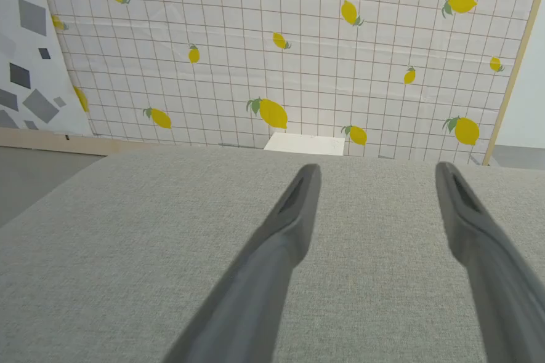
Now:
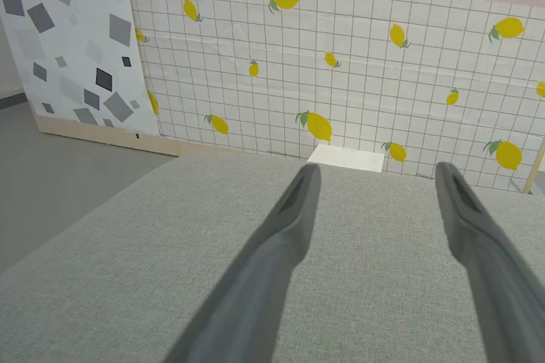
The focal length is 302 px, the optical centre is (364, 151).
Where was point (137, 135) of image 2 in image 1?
[66, 137]
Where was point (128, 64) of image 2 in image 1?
[46, 56]
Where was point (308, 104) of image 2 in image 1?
[259, 91]
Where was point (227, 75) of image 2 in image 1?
[165, 63]
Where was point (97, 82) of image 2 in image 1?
[12, 79]
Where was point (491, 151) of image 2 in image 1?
[450, 128]
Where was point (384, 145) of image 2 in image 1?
[344, 129]
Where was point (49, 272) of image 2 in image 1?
out of view
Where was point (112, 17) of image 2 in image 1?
[22, 3]
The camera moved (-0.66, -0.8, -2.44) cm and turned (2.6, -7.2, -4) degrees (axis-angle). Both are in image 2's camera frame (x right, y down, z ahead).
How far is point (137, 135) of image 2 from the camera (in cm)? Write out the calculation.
Same point in image 1: (66, 137)
Lens distortion: too large to triangulate
Depth by eye ≈ 107.9 cm
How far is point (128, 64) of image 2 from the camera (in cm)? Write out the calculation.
Same point in image 1: (46, 56)
Lens distortion: too large to triangulate
Depth by eye ≈ 94.5 cm
